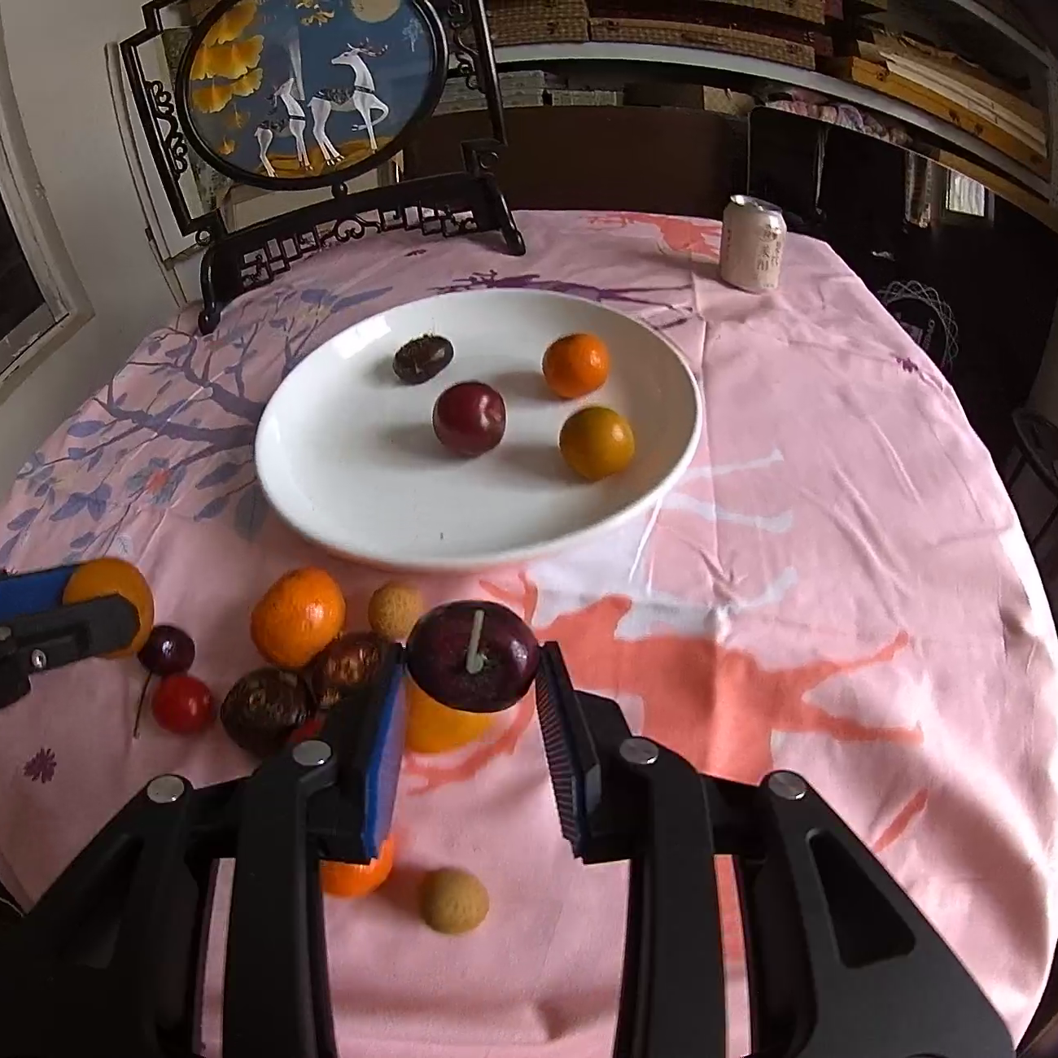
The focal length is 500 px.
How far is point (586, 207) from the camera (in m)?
0.989
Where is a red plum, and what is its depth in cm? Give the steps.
Location: (469, 417)
Endpoints: (469, 382), (469, 457)
Apparent span = 457 - 382 = 75 px
True span ≈ 4.0 cm
Depth = focal length × true span / apparent span = 500 × 4.0 / 75 = 26.7 cm
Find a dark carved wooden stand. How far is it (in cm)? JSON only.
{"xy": [362, 232], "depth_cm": 51.7}
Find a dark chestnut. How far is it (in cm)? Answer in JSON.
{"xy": [421, 360], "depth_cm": 31.3}
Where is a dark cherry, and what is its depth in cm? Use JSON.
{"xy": [474, 666], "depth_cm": 10.7}
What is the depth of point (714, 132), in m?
0.741
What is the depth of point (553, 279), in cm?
43.3
